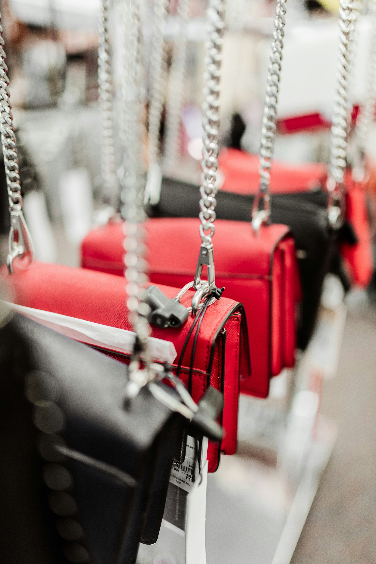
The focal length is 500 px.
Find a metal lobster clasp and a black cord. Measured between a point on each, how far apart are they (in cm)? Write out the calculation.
Metal lobster clasp: at (197, 281), depth ≈ 38.7 cm
Black cord: at (195, 343), depth ≈ 35.7 cm
Offset in the image plane ≈ 4.5 cm
Depth offset = 38.7 − 35.7 = 3.0 cm
Straight-line distance = √(offset in the image plane² + depth offset²) = √(4.5² + 3.0²) = 5.4 cm
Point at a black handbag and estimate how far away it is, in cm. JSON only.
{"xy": [282, 212], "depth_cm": 54.6}
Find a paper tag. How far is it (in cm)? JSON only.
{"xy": [181, 485], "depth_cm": 38.1}
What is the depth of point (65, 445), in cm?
31.8
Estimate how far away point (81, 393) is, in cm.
32.2
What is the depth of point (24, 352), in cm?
33.6
